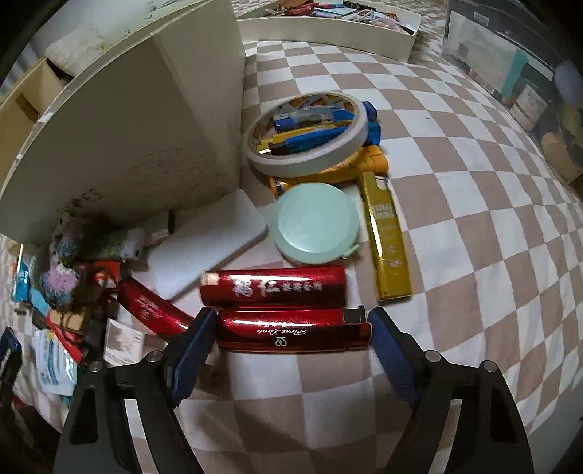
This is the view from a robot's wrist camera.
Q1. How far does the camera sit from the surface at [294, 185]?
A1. Looks like 5.3 inches.

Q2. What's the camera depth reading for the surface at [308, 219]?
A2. The camera is 4.9 inches from the surface at [308, 219].

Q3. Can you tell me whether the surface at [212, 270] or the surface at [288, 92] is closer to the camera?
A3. It looks like the surface at [212, 270] is nearer.

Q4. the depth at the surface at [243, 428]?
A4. I'd estimate 3.9 inches.

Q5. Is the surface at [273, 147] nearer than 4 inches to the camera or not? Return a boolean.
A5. false

